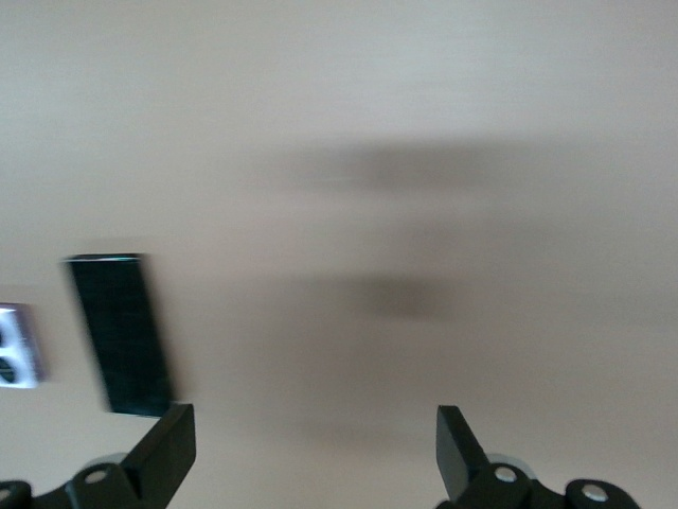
- Sorting the image centre and the long slim black phone at x=120, y=334 by x descending, which comes first, the object or the centre?
- the centre
- If a robot mixed up left and right and fetched what it thought was the right one of the lilac flip phone at x=18, y=346 and the long slim black phone at x=120, y=334 in this image, which would it bring, the long slim black phone at x=120, y=334 or the lilac flip phone at x=18, y=346?
- the lilac flip phone
- Quick one, camera's view: which side of the lilac flip phone at x=18, y=346 is closer to the gripper, right or left?
- right
